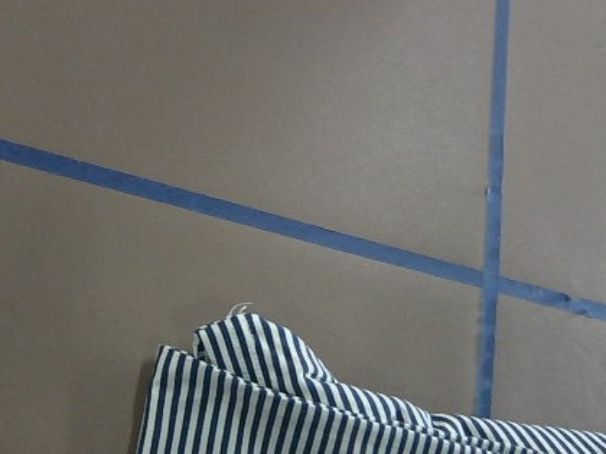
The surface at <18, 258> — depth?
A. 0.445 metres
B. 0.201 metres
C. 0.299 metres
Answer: C.
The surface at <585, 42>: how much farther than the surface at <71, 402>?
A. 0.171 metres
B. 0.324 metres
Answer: A.
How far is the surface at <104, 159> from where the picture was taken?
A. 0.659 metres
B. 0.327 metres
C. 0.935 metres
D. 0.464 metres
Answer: B.
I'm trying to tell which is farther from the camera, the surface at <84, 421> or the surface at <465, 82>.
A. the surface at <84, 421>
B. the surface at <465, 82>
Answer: B.
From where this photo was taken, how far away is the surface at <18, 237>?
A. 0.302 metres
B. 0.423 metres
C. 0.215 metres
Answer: A.
